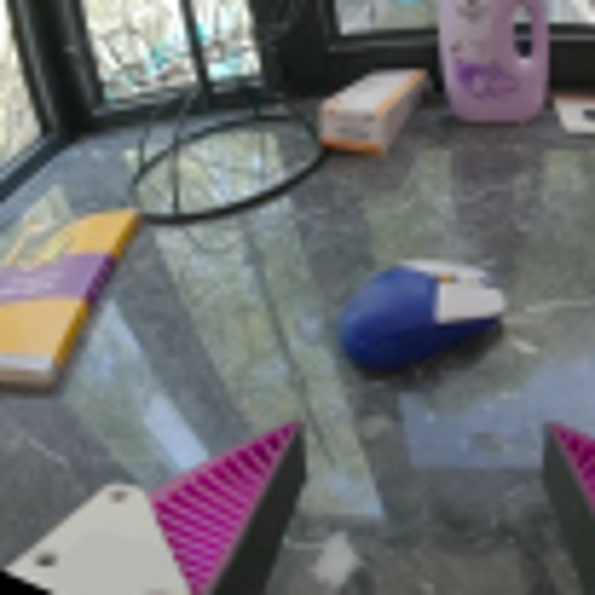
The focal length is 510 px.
(1) Tell me the depth offset from the point at <540, 257> to the point at <129, 101>.
Solution: 480 mm
(2) Tell me the depth offset from the point at <326, 245> to the point at <361, 43>.
Solution: 211 mm
(3) Tell me the depth offset from the point at <436, 239> to the point at <141, 25>.
Solution: 355 mm
